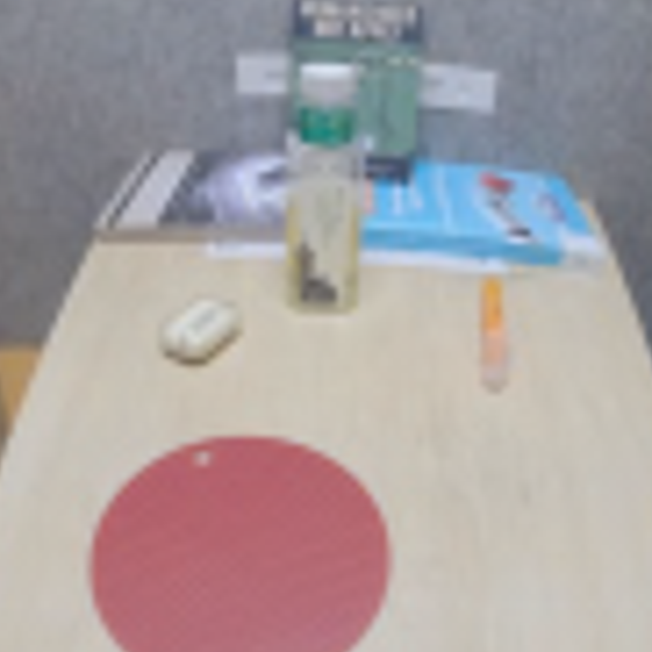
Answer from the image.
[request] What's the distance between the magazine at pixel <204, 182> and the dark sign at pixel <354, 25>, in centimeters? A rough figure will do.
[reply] 24 cm
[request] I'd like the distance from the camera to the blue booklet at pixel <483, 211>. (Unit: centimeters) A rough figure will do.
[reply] 64 cm
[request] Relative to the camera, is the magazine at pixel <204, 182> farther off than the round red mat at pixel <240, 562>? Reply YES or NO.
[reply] YES
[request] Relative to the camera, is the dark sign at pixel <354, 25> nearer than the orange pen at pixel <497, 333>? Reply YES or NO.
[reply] NO
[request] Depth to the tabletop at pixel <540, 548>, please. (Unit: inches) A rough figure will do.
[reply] 14 in
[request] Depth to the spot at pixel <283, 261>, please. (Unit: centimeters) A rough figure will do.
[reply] 59 cm
